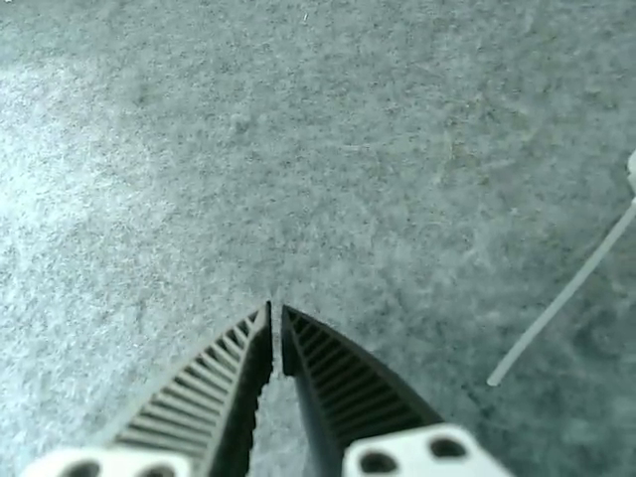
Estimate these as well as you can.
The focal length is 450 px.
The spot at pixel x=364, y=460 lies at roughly 7.2cm from the camera.
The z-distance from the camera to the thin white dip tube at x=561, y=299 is 16.2cm.
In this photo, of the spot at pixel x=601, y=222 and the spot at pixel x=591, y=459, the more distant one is the spot at pixel x=601, y=222.
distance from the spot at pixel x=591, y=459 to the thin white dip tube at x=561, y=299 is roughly 5.2cm
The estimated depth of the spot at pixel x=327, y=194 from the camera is 20.7cm.
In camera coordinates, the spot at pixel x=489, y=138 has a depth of 20.0cm.
